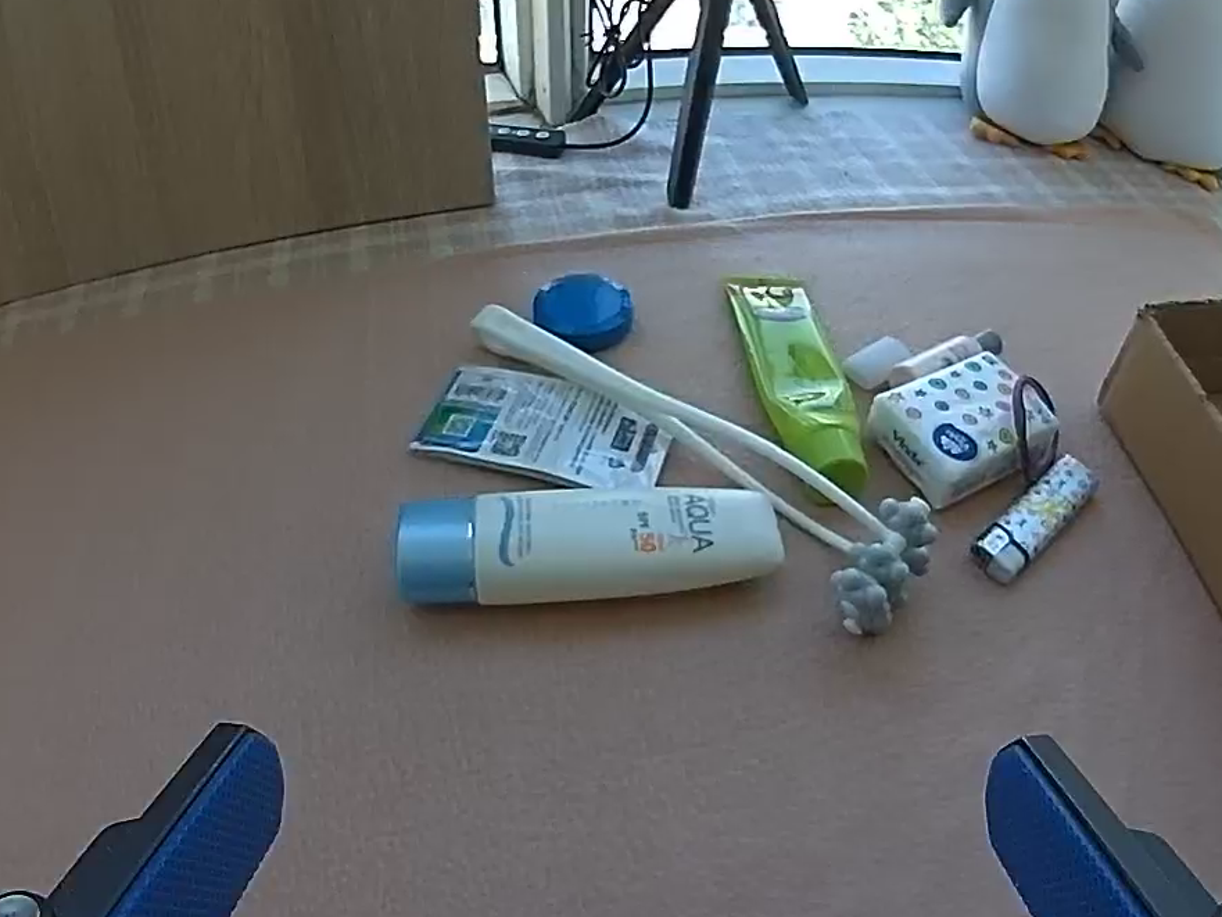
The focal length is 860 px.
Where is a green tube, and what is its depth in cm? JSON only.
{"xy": [795, 379], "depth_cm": 38.5}
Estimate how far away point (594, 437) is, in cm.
36.6
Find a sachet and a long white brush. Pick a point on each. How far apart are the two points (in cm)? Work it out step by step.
Sachet: at (543, 427), depth ~ 36.7 cm
Long white brush: at (569, 353), depth ~ 38.0 cm
Gap in the image plane ~ 3.6 cm
Depth gap = 38.0 - 36.7 = 1.3 cm
Straight-line distance = sqrt(gap in the image plane**2 + depth gap**2) = sqrt(3.6**2 + 1.3**2) = 3.8 cm
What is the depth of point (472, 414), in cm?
37.5
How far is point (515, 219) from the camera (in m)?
0.490
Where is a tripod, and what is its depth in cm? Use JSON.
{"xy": [710, 17], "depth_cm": 46.2}
